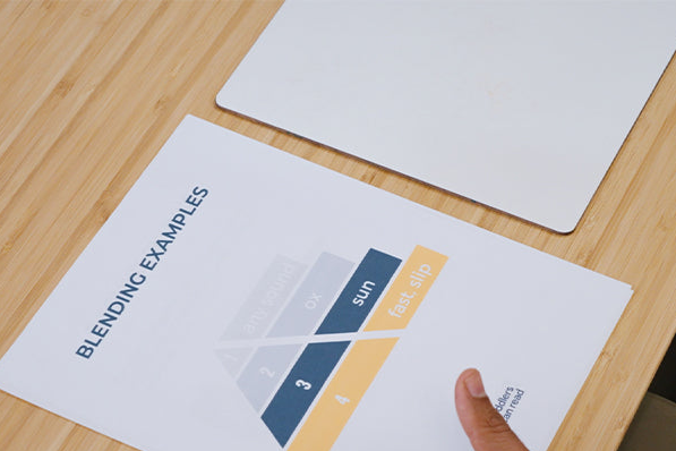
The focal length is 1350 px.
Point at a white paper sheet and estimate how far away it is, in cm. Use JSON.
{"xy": [276, 312], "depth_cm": 74.1}
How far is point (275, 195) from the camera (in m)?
0.783
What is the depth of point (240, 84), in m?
0.822
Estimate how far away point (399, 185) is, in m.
0.784
